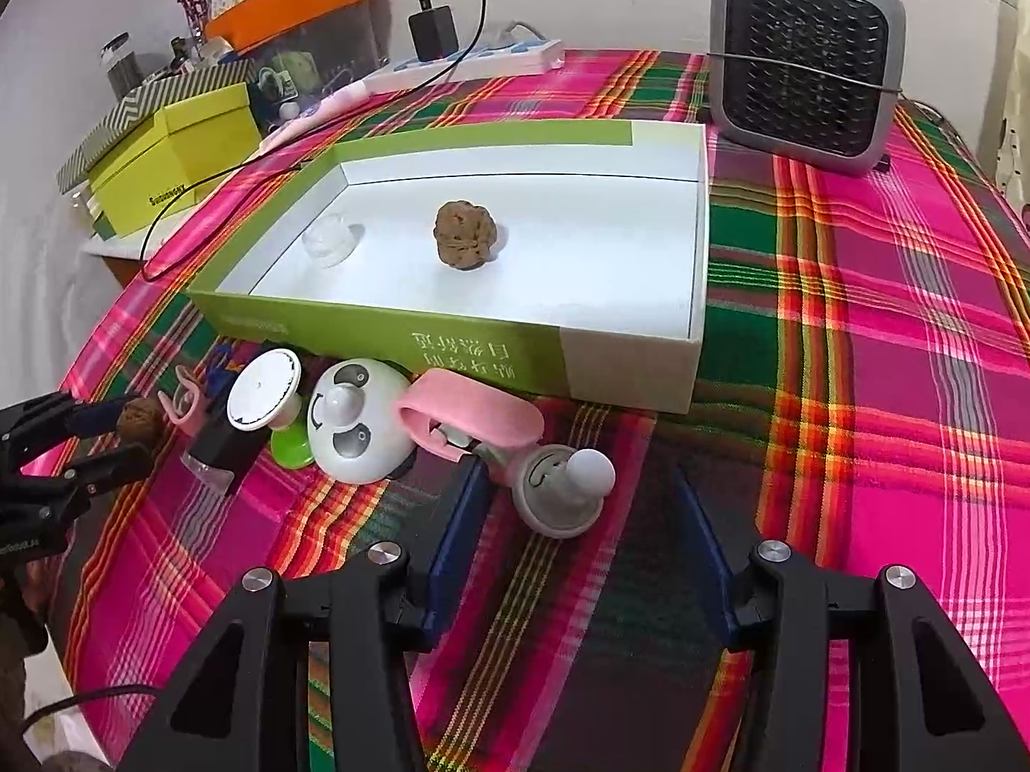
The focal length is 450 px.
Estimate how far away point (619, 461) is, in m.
0.132
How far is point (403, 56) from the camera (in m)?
0.588
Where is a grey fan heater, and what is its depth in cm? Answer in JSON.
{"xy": [806, 64], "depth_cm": 18.3}
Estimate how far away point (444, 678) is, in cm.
9.4
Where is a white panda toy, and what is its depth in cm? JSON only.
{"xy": [359, 430], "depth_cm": 12.8}
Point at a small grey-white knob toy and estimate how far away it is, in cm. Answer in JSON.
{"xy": [566, 492], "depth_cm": 10.5}
